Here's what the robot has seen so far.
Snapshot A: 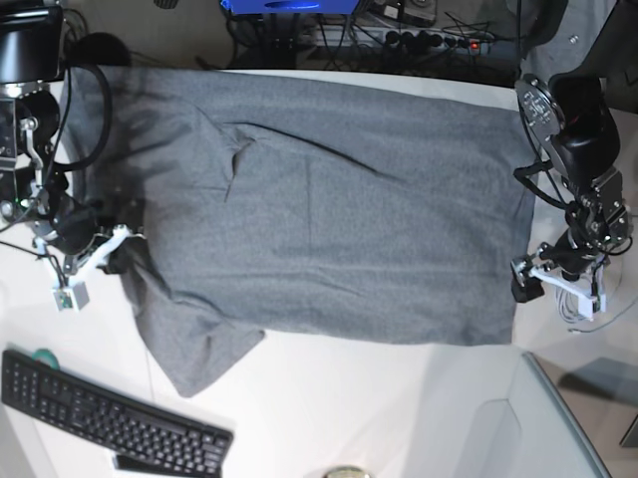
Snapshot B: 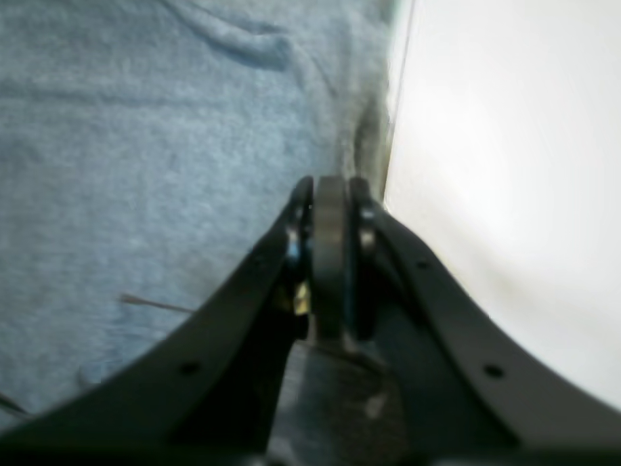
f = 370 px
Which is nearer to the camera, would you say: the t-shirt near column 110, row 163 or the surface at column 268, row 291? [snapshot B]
the surface at column 268, row 291
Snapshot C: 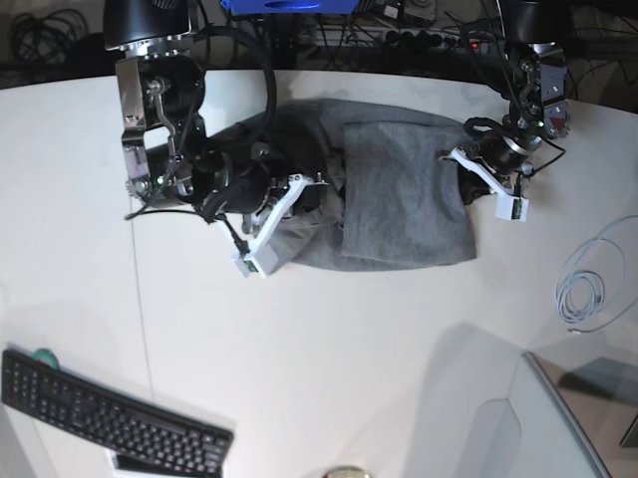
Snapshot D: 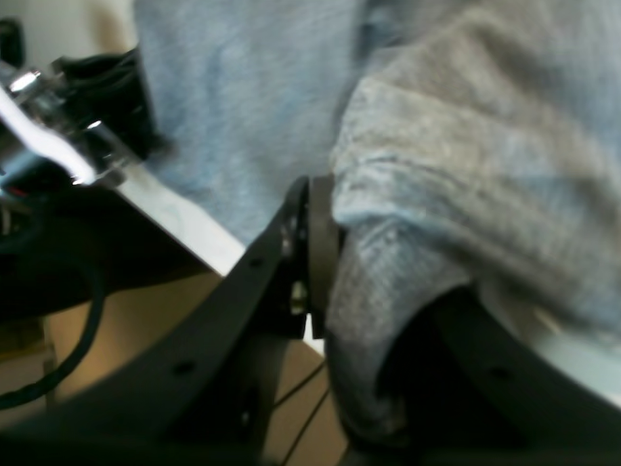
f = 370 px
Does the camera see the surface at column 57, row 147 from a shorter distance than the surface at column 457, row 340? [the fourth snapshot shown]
nope
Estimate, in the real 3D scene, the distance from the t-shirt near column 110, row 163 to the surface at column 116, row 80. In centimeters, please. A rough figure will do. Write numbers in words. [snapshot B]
five centimetres
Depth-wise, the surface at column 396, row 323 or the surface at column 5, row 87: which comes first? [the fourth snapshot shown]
the surface at column 396, row 323
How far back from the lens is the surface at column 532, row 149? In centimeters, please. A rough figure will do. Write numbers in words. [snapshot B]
seventeen centimetres
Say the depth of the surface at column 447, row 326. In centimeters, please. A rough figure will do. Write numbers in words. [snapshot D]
seven centimetres
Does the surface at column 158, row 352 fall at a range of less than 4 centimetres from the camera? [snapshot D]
nope
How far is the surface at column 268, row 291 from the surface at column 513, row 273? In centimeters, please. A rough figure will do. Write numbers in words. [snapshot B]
fourteen centimetres
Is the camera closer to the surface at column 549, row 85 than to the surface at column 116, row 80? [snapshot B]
yep
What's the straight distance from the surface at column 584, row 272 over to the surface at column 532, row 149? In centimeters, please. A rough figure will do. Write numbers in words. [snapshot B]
six centimetres
